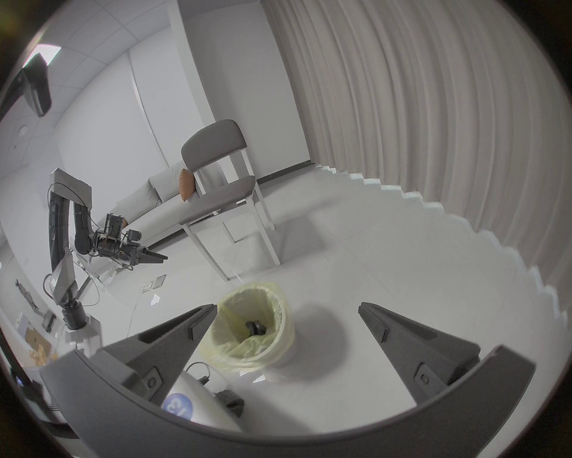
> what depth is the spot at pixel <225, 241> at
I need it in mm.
About 1231 millimetres from the camera.
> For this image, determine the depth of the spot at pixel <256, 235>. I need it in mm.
Close to 1166 millimetres.
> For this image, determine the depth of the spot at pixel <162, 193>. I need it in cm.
It's about 168.9 centimetres away.
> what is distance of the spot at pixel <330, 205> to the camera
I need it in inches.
Roughly 46.8 inches.
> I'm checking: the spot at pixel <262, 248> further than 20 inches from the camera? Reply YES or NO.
YES
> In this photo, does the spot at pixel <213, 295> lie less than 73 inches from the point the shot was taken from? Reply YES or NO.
YES
